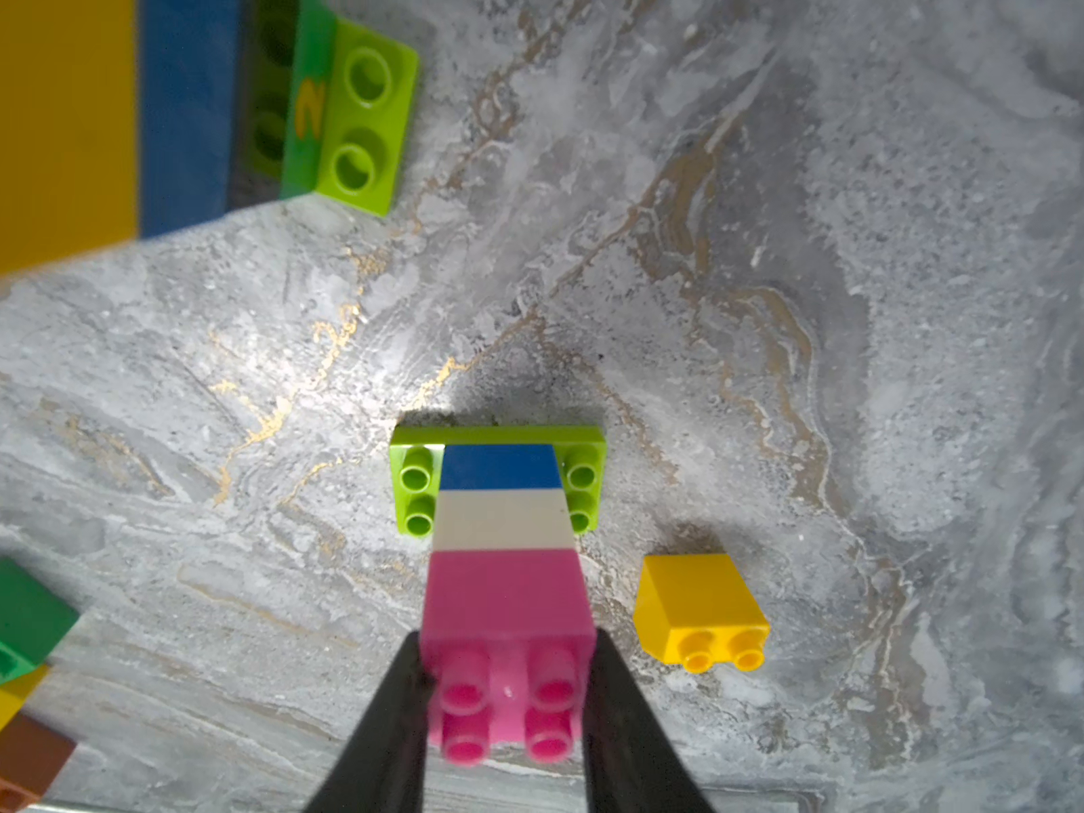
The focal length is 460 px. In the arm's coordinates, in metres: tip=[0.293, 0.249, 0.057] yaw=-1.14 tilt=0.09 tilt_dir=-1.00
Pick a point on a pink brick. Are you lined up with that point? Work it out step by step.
Pink brick: at (510, 633)
Spot straight below the gripper: (513, 658)
Offset right in the picture ≈ -0.002 m
Offset up in the picture ≈ 0.020 m
Picture right, in the arm's axes = (cos(yaw), sin(yaw)) = (cos(-1.14), sin(-1.14)) = (0.418, -0.909)
Picture up, in the arm's axes = (-sin(yaw), cos(yaw)) = (0.909, 0.418)
Move = offset right · picture right + offset up · picture up = -0.002 · (0.418, -0.909) + 0.020 · (0.909, 0.418) = (0.017, 0.010) m
Target = tip + move = (0.293, 0.249) + (0.017, 0.010) = (0.310, 0.259) m
Distance to move = √(0.017² + 0.010²) = 0.01972 m
Lined up (within 0.02 m)? 0.01972 < 0.02, so yes
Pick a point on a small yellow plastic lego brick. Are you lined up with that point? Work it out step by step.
Small yellow plastic lego brick: at (700, 619)
Spot straight below the gripper: (513, 658)
Offset right in the picture ≈ 0.061 m
Offset up in the picture ≈ -0.030 m, after correcting for the viewing angle (in raw pixels, the point is above the landing spot)
Picture right, in the arm's axes = (cos(yaw), sin(yaw)) = (cos(-1.14), sin(-1.14)) = (0.418, -0.909)
Picture up, in the arm's axes = (-sin(yaw), cos(yaw)) = (0.909, 0.418)
Move = offset right · picture right + offset up · picture up = 0.061 · (0.418, -0.909) + (-0.030) · (0.909, 0.418) = (-0.002, -0.068) m
Target = tip + move = (0.293, 0.249) + (-0.002, -0.068) = (0.291, 0.181) m
Distance to move = √((-0.002)² + (-0.068)²) = 0.068 m
Lined up (within 0.02 m)? 0.068 ≥ 0.02, so no
